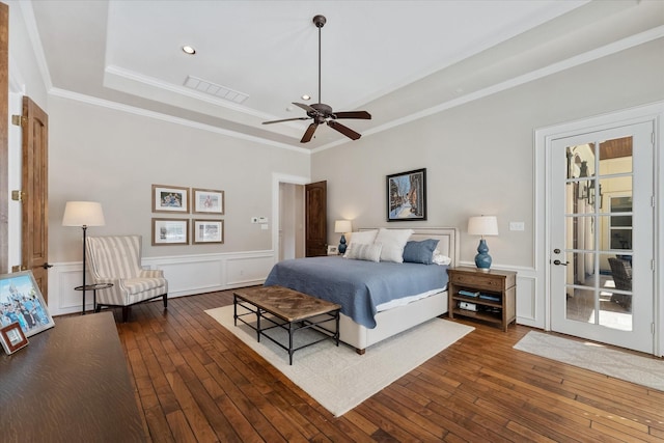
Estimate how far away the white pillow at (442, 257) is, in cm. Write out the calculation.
Edges: (433, 254), (449, 264)
Physical size ~ 27.8 cm
Size in the image = sqrt((449 - 433)**2 + (264 - 254)**2) = 19 px
Focal length ~ 290 px
Depth = focal length * physical size / size in the image = 290 * 27.8 / 19 = 424.3 cm
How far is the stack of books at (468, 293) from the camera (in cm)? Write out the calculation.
Edges: (458, 292), (479, 295)
Physical size ~ 27.7 cm
Size in the image = sqrt((479 - 458)**2 + (295 - 292)**2) = 21 px
Depth = focal length * physical size / size in the image = 290 * 27.7 / 21 = 382.5 cm
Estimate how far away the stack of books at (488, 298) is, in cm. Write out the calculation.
Edges: (479, 296), (500, 299)
Physical size ~ 27.3 cm
Size in the image = sqrt((500 - 479)**2 + (299 - 296)**2) = 21 px
Depth = focal length * physical size / size in the image = 290 * 27.3 / 21 = 377.0 cm
